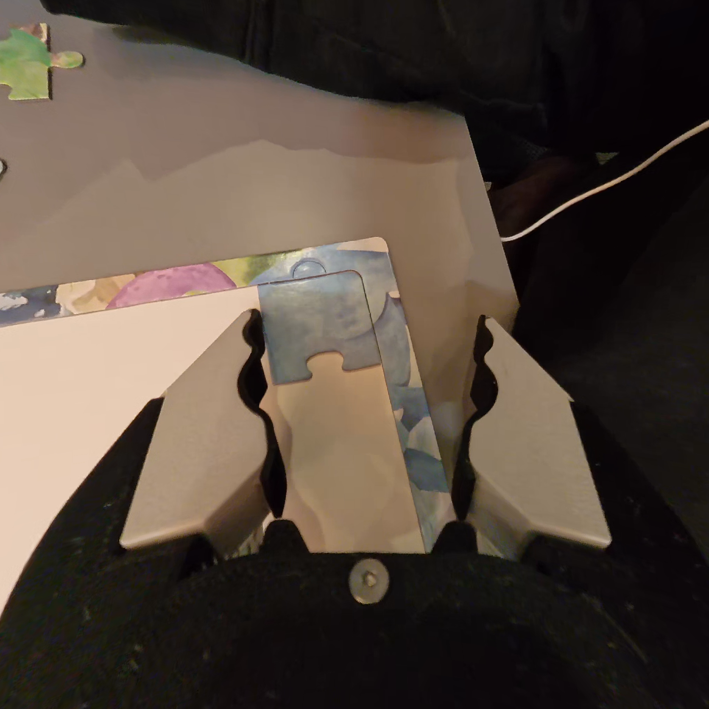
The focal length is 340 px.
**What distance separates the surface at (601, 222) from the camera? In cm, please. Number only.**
14.1

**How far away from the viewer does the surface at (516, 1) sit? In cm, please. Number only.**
14.5

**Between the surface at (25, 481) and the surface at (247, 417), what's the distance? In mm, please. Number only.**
114

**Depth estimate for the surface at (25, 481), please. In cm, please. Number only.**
13.7

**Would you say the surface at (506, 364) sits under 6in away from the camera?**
yep

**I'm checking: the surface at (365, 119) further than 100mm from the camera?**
yep

